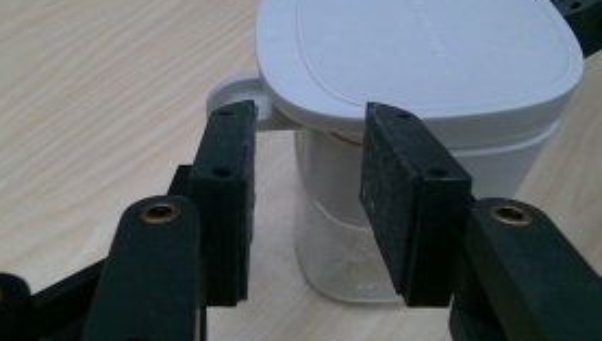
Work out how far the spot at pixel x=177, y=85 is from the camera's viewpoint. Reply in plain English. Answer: 11.4 inches.
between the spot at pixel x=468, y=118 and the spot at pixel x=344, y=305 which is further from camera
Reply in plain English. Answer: The more distant is the spot at pixel x=344, y=305.
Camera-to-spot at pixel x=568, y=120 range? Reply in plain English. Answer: It's roughly 10.7 inches from the lens.
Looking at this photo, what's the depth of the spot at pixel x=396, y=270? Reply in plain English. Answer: It's roughly 3.5 inches from the lens.
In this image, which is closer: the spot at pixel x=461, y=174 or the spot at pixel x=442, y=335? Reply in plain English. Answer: The spot at pixel x=461, y=174 is closer.
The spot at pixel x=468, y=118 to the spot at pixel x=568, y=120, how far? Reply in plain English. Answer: Estimated: 8.1 inches.
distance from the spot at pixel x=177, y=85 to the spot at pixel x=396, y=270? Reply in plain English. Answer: ~9.1 inches
